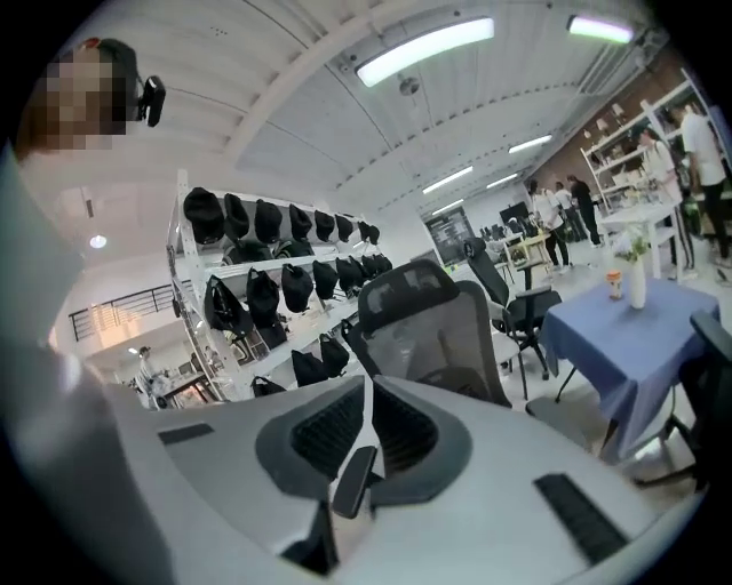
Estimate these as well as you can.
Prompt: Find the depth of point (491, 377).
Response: ~52.6 cm

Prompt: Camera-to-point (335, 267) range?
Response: ~131.2 cm

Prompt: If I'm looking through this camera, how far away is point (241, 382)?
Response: ~53.1 cm

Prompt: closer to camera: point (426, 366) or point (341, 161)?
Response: Point (426, 366)

